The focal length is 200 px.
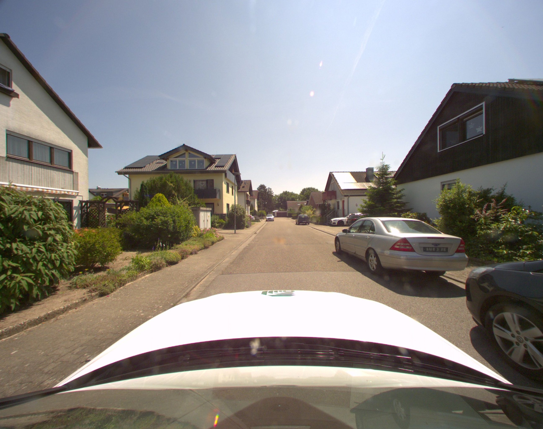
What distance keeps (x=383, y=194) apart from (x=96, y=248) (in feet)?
47.0

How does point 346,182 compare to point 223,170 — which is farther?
point 346,182

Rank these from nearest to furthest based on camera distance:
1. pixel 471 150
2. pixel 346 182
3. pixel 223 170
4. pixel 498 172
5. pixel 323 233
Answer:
pixel 498 172 < pixel 471 150 < pixel 323 233 < pixel 223 170 < pixel 346 182

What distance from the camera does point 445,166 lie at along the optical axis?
10159mm

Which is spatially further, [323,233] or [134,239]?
[323,233]

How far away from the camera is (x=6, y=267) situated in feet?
9.31

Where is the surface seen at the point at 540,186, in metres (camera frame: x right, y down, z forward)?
(8.63, -0.86, 6.62)

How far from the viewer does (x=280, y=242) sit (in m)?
10.9

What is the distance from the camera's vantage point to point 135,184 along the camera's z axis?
24248 millimetres

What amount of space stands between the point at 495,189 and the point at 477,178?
0.98m

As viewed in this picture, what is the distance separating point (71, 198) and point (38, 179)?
6.03 ft

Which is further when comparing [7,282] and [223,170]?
[223,170]

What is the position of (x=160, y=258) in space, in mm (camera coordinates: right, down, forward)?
(-3304, 1287, 5871)

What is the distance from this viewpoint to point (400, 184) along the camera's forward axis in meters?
14.0

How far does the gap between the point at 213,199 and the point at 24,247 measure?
21636 mm

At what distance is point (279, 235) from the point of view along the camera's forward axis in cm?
1454

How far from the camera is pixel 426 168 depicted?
11.5 metres

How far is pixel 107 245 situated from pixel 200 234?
6643 millimetres

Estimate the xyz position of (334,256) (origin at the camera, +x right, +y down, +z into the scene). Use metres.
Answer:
(2.07, 1.48, 7.12)

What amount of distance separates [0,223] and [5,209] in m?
0.25

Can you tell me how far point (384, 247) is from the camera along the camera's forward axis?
4599 millimetres

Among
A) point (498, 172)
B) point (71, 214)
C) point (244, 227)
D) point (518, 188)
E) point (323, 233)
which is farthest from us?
point (244, 227)

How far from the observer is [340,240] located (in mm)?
7367
